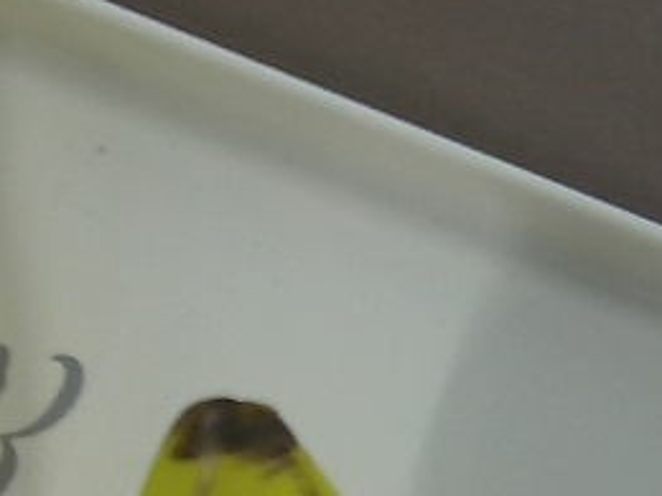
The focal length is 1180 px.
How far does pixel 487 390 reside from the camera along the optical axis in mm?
219

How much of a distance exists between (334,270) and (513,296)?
1.29 inches

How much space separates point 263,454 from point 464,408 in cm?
9.3

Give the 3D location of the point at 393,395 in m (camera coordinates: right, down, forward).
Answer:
(0.011, 0.027, 0.215)

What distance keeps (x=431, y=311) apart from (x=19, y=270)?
0.074 metres

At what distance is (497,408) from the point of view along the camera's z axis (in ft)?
0.718

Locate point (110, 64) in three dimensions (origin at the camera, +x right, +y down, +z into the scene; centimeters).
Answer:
(-3.8, -3.2, 20.4)

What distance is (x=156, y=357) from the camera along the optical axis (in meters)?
0.206

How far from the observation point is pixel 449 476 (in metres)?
0.217

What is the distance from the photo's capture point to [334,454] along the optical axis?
21.2cm

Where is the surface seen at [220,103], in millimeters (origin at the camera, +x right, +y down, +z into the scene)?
(-19, -25, 208)

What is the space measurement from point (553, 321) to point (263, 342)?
53mm

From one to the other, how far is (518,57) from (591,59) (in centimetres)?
1.4

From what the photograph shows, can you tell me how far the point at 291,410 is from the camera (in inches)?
8.31

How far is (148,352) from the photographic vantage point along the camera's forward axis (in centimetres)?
20.6

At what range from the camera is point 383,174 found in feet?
0.702

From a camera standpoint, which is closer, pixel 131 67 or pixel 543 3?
pixel 131 67

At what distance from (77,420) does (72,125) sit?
5.2 cm

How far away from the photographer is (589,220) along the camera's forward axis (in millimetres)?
217
